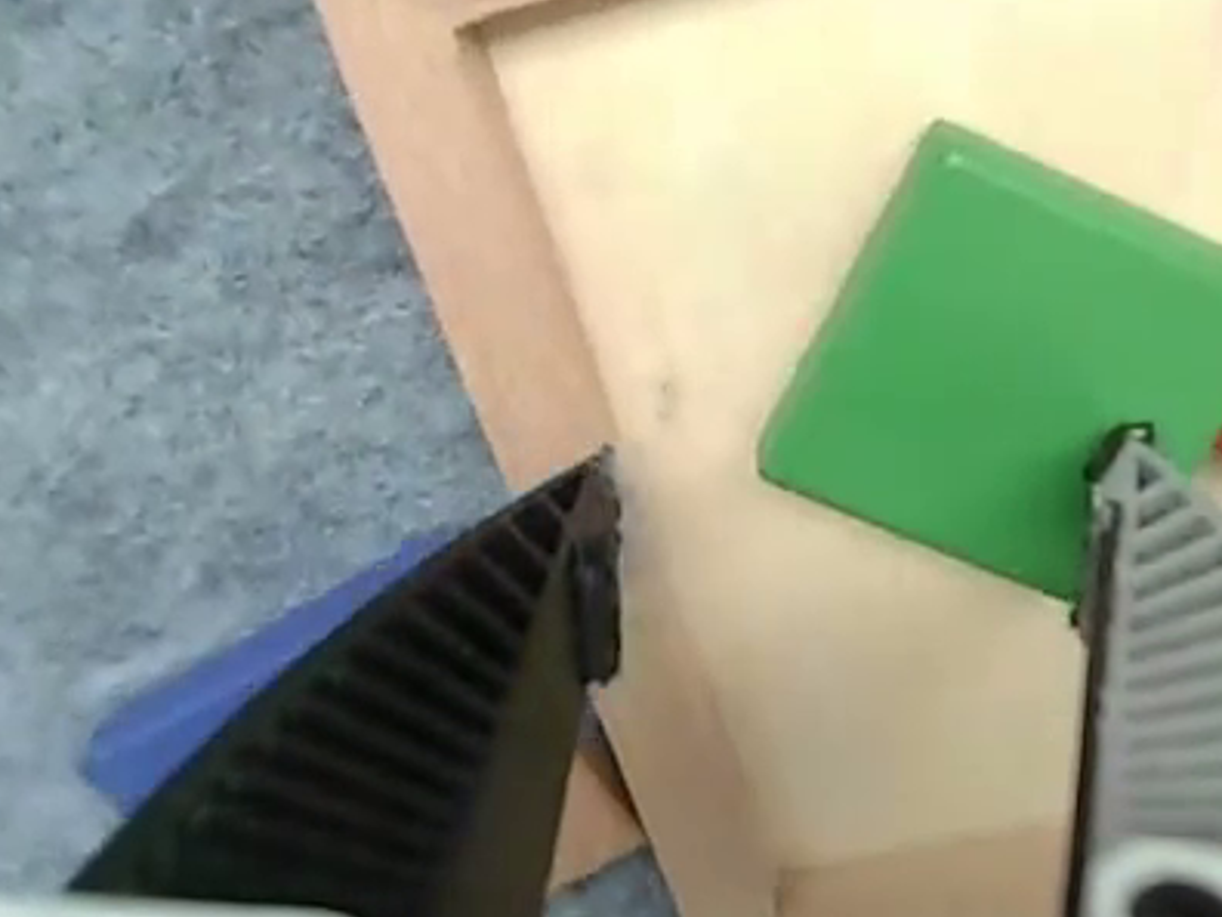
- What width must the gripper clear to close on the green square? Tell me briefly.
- About 3.5 centimetres across.
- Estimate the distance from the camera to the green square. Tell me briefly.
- I'd say 11.6 centimetres.
